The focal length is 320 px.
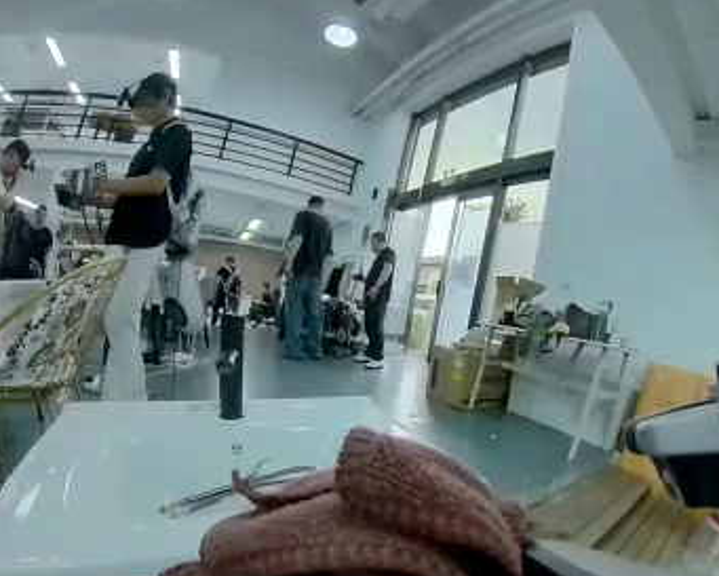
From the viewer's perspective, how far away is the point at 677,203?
1.582 m

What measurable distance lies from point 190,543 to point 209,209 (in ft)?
19.183

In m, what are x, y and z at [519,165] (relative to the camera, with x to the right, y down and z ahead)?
(1.644, -1.446, 3.282)

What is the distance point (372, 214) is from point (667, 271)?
436.2cm

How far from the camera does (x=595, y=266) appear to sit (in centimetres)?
207.1

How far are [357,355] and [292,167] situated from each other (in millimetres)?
3594

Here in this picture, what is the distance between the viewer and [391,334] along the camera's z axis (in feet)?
14.585

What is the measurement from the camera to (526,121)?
11.108 ft

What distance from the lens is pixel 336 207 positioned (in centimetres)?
579.8

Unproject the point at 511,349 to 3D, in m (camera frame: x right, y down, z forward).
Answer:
(1.217, 0.460, 2.359)

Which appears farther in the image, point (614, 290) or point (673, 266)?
point (614, 290)

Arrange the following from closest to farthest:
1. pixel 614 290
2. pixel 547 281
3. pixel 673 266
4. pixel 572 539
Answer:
pixel 572 539 → pixel 673 266 → pixel 614 290 → pixel 547 281

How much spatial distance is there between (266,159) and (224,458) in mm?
5797

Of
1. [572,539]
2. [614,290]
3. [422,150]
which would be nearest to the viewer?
[572,539]

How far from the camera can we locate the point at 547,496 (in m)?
1.091

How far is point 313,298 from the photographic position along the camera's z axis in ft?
11.470

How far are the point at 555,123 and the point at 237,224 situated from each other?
15.484ft

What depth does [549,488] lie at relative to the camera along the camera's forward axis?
1.147 metres

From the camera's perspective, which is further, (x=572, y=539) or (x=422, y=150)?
(x=422, y=150)

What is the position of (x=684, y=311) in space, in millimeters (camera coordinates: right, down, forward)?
(2057, -8, 1400)

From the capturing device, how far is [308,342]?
135.53 inches

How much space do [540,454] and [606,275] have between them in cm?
148.4
